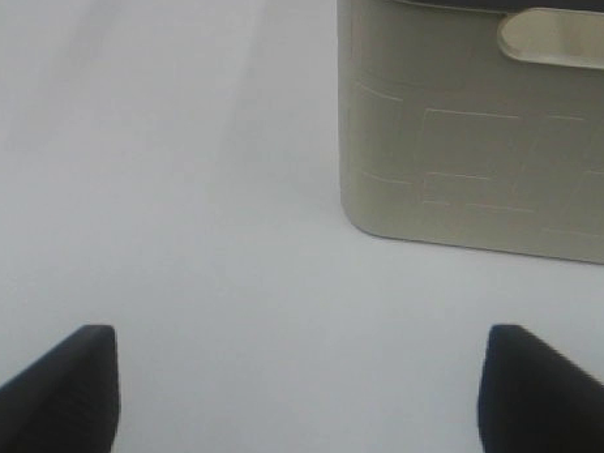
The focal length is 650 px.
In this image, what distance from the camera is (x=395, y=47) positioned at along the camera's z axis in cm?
29.8

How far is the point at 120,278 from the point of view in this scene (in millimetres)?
407

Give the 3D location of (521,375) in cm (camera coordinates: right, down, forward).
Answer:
(3.4, 2.3, 10.4)

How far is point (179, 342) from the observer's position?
1.254ft

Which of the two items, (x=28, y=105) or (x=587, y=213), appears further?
(x=28, y=105)

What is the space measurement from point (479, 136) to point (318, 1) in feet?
1.00

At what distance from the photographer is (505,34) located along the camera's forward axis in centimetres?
31.3

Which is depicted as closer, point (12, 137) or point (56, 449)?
point (56, 449)

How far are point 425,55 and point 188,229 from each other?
204 millimetres

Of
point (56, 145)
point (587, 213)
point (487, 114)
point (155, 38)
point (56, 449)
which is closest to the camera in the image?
point (56, 449)

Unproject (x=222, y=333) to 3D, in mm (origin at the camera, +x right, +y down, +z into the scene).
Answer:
(-47, 63, 386)

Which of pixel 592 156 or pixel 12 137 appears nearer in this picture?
pixel 592 156

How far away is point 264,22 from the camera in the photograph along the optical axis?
1.857 feet

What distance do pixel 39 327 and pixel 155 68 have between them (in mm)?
236

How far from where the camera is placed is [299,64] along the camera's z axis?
21.01 inches

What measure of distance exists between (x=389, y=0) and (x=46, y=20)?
15.43 inches

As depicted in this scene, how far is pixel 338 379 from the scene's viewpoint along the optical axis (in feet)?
1.21

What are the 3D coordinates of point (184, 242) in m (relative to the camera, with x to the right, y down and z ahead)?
(-0.076, 0.010, 0.425)

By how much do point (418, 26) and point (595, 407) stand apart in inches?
8.89

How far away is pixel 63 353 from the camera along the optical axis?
103 millimetres

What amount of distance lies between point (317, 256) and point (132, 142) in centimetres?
16.7

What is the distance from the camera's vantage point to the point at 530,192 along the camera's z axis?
36.8cm

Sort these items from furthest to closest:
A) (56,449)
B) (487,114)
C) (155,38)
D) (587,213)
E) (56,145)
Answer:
(155,38)
(56,145)
(587,213)
(487,114)
(56,449)
